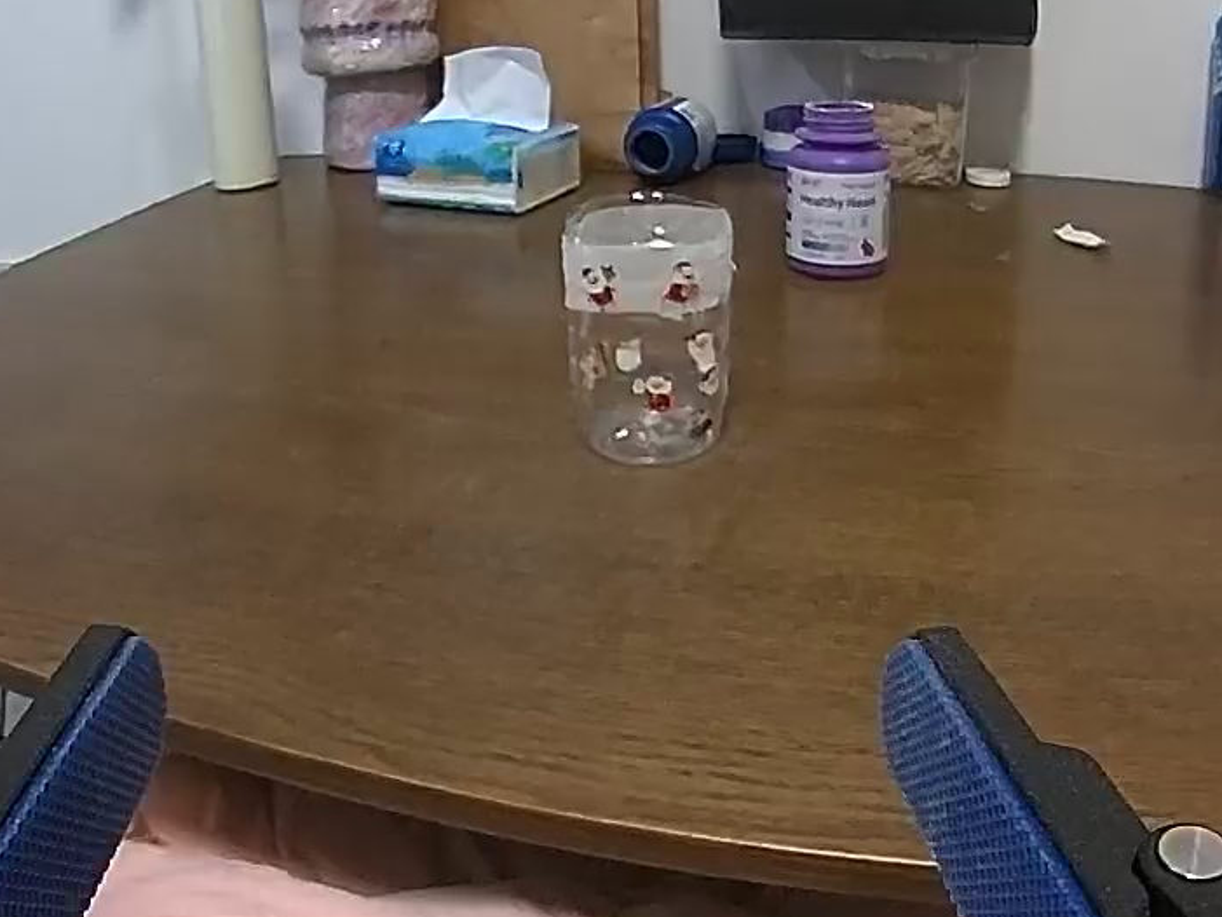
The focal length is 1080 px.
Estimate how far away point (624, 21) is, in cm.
89.0
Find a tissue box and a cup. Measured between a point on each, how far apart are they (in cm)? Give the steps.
Tissue box: pixel (447, 161), depth ≈ 81.3 cm
Cup: pixel (649, 271), depth ≈ 38.5 cm
Offset across the image ≈ 15.2 cm
Depth offset = 81.3 - 38.5 = 42.8 cm
Straight-line distance = √(offset across the image² + depth offset²) = √(15.2² + 42.8²) = 45.4 cm
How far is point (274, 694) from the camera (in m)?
0.299
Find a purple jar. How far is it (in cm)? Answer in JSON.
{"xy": [834, 192], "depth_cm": 60.4}
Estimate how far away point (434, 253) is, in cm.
72.4
